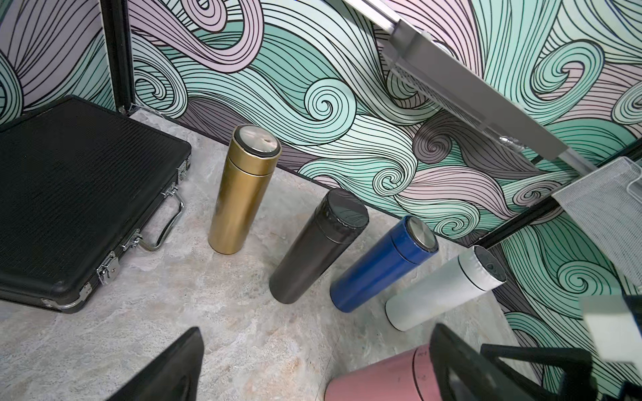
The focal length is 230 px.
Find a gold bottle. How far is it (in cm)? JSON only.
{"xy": [255, 146], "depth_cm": 27.5}
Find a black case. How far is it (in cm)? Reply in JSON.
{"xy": [92, 169], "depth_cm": 32.9}
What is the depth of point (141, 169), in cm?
36.4
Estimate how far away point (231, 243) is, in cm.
38.8
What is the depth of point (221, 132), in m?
0.611
